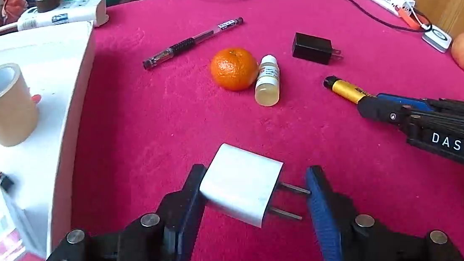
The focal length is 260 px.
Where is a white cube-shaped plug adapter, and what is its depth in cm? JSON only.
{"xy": [238, 183], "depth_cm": 9.6}
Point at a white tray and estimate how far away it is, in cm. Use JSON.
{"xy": [56, 59], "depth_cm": 21.3}
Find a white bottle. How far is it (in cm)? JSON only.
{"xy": [267, 92], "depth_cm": 21.3}
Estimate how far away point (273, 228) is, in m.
0.148
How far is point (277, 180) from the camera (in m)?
0.101
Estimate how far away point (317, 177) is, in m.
0.107
